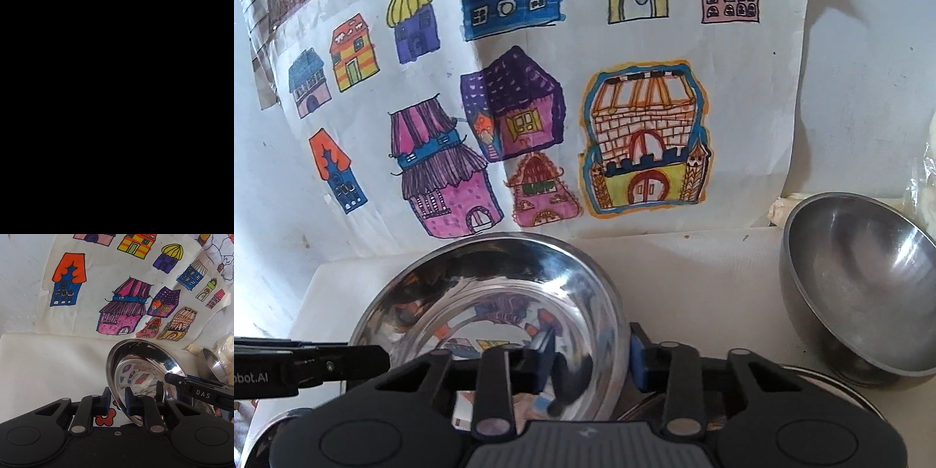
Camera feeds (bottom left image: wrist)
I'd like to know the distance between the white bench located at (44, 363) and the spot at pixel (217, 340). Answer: 506 mm
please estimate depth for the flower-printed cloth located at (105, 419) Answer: 151 mm
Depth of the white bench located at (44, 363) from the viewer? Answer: 164 mm
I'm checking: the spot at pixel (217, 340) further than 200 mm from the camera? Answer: yes
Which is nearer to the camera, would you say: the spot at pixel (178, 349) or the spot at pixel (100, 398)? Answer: the spot at pixel (100, 398)
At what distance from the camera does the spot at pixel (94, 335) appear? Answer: 233 mm
